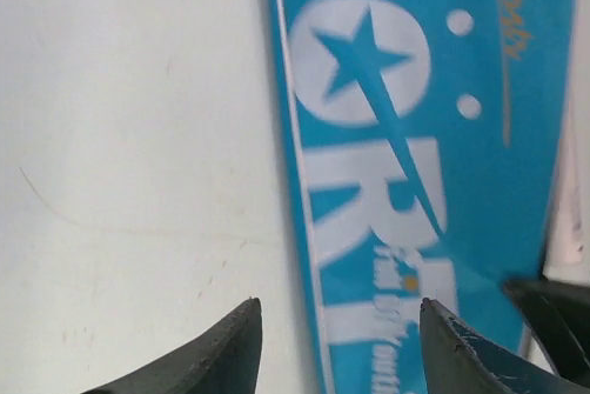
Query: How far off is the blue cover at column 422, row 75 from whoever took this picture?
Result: ~334 millimetres
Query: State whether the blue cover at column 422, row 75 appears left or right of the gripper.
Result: Right
